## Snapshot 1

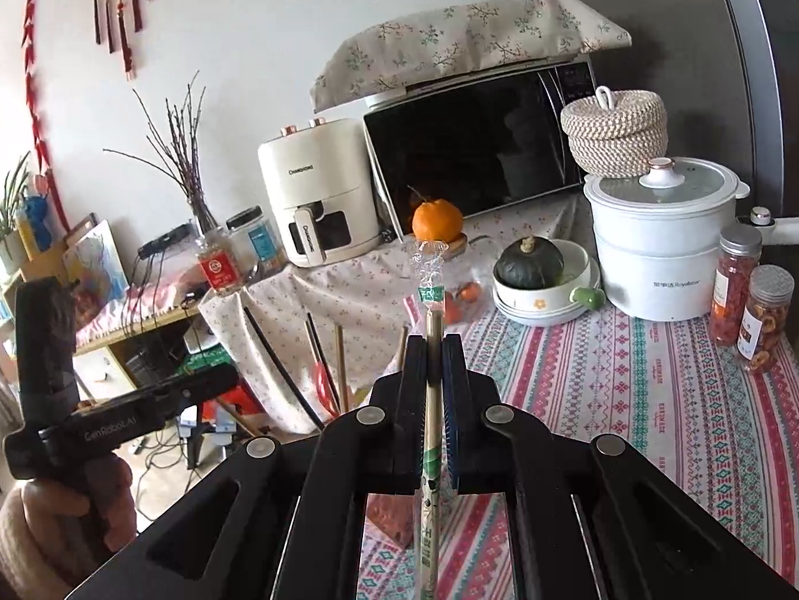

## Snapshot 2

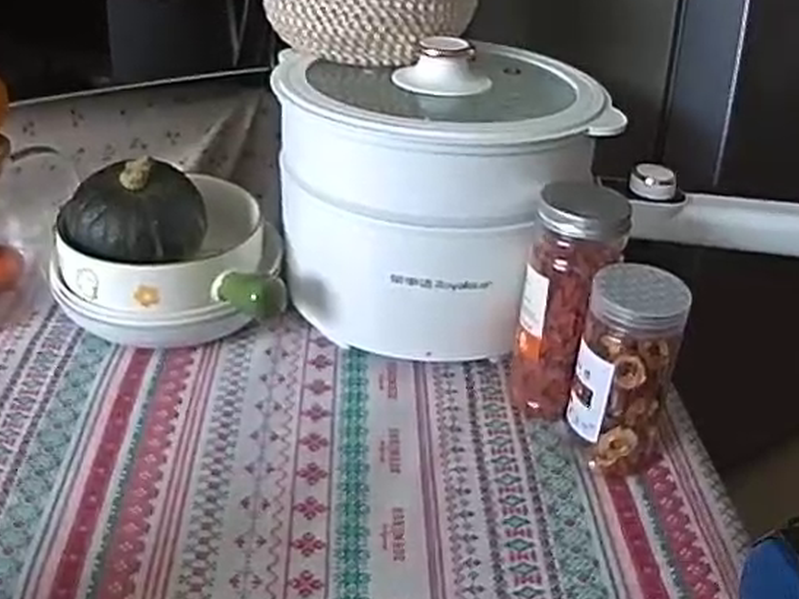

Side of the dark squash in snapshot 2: left.
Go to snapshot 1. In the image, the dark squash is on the right.
